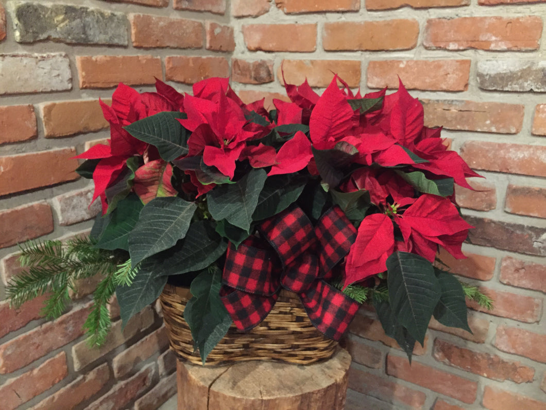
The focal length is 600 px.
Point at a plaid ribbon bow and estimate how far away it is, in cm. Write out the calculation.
Pixel: (290, 270)
Edge pixels: (220, 294), (354, 242)
Size in the image = √((354 - 220)² + (294 - 242)²) = 144 px
Real size ≈ 20.2 cm
Depth = focal length · real size / size in the image = 600 · 20.2 / 144 = 84.2 cm
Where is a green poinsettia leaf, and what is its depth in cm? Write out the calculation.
Pixel: (207, 311)
Edge pixels: (203, 363), (207, 270)
Size in the image = √((207 - 203)² + (363 - 270)²) = 93 px
Real size ≈ 13.2 cm
Depth = focal length · real size / size in the image = 600 · 13.2 / 93 = 85.2 cm
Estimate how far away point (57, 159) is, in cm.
99.2
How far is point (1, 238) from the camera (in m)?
0.931
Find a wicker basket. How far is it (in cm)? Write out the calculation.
Pixel: (256, 342)
Edge pixels: (166, 326), (336, 344)
Size in the image = √((336 - 166)² + (344 - 326)²) = 171 px
Real size ≈ 26.8 cm
Depth = focal length · real size / size in the image = 600 · 26.8 / 171 = 94.0 cm
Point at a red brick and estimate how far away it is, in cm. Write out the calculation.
Pixel: (484, 33)
Edge pixels: (425, 34), (541, 32)
Size in the image = √((541 - 425)² + (34 - 32)²) = 116 px
Real size ≈ 19.9 cm
Depth = focal length · real size / size in the image = 600 · 19.9 / 116 = 102.9 cm
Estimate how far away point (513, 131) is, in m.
1.044
